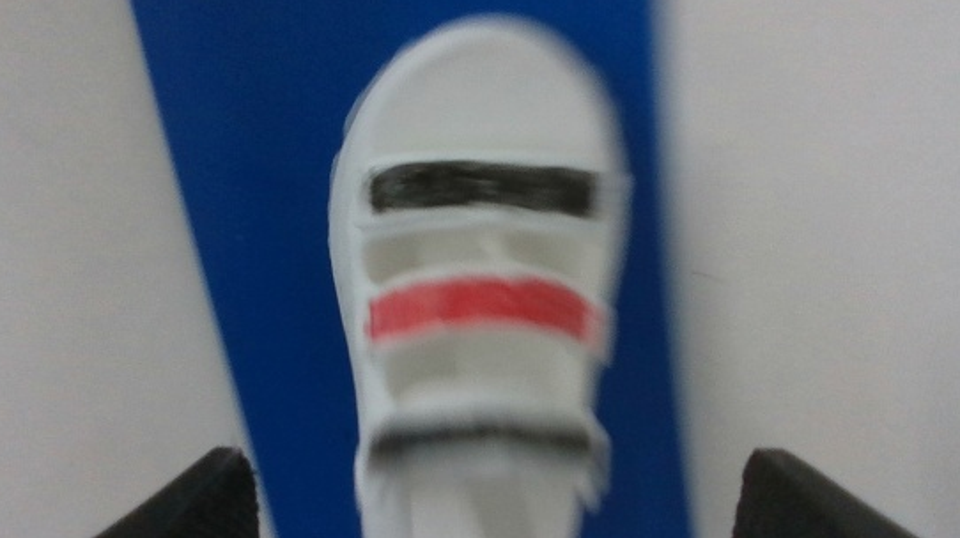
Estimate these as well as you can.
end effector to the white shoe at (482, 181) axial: 6 centimetres
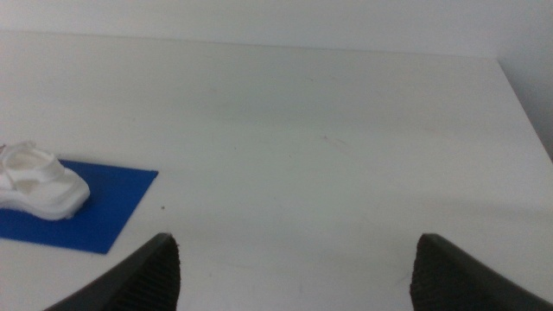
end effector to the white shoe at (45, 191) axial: 20 centimetres
